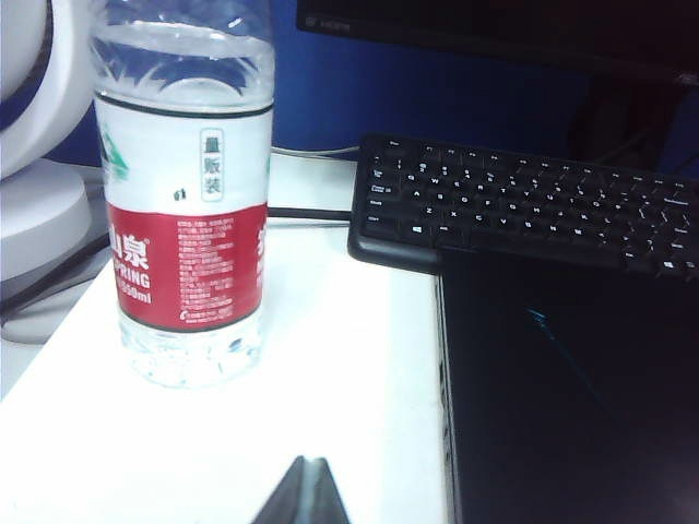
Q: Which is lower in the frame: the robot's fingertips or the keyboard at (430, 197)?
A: The robot's fingertips are lower in the frame.
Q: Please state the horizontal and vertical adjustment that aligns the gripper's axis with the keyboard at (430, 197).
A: It's 6.3 centimetres to the right and 6.3 centimetres down.
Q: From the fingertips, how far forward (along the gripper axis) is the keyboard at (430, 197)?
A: Approx. 29.9 centimetres.
